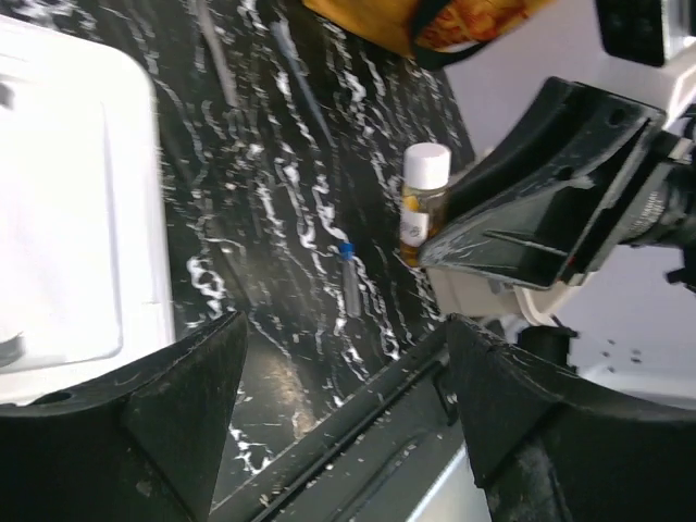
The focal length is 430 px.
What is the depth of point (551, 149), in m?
0.233
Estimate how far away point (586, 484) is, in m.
0.063
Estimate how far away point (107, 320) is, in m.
0.321
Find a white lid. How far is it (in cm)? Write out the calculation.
Pixel: (426, 160)
Edges: (427, 143), (427, 189)
Size in pixels = 189 - 143 = 46 px
Physical size ≈ 2.2 cm
Distance = focal length · physical size / size in pixels = 430 · 2.2 / 46 = 20.6 cm
